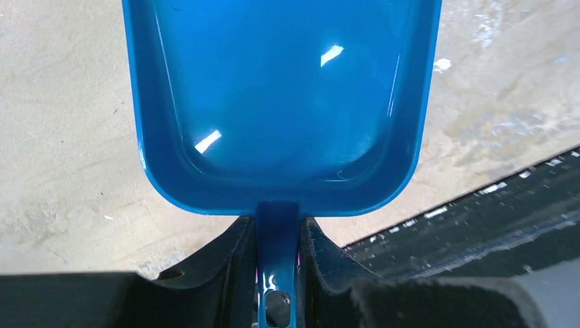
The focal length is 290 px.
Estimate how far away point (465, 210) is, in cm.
23.9
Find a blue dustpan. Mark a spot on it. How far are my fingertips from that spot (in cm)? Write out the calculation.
Where the fingertips would meet: pixel (278, 214), depth: about 14.8 cm
Blue dustpan: pixel (280, 85), depth: about 12.9 cm
Ahead = object depth - fingertip depth = 12.9 - 14.8 = -1.9 cm
Right of the fingertips: about 0.2 cm
Down from the fingertips: about -6.0 cm
Distance = sqrt(ahead^2 + right^2 + down^2) = sqrt((-1.9)^2 + 0.2^2 + (-6.0)^2) = 6.3 cm
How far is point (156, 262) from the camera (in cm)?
29.4
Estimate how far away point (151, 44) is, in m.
0.12
